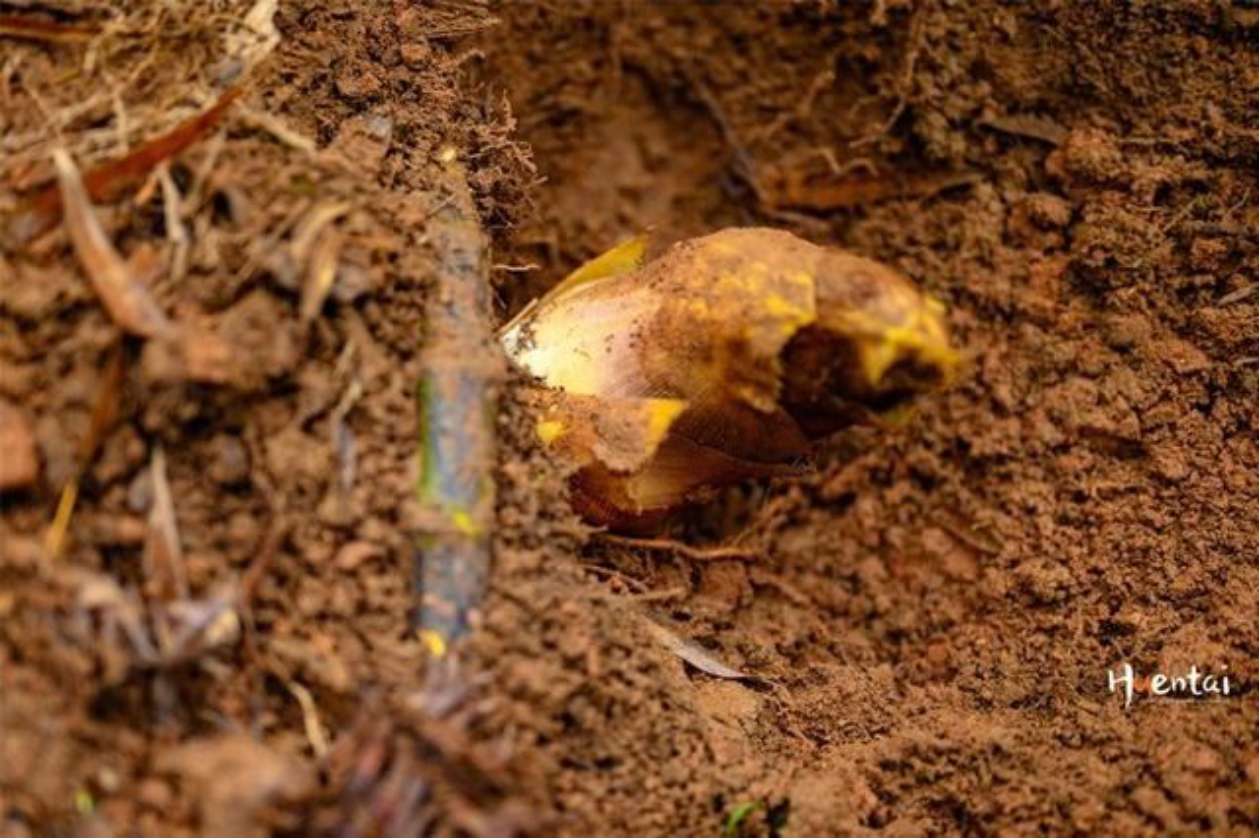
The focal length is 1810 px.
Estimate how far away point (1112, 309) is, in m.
0.714
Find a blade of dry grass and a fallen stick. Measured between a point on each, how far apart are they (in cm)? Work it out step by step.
Blade of dry grass: at (105, 260), depth ≈ 52.8 cm
Fallen stick: at (457, 423), depth ≈ 56.4 cm
Offset across the image ≈ 11.1 cm
Depth offset = 56.4 - 52.8 = 3.6 cm
Distance = sqrt(offset across the image^2 + depth offset^2) = sqrt(11.1^2 + 3.6^2) = 11.7 cm
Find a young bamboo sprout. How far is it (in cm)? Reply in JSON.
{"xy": [717, 362], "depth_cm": 61.0}
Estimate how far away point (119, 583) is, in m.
0.515
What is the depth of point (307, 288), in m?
0.541
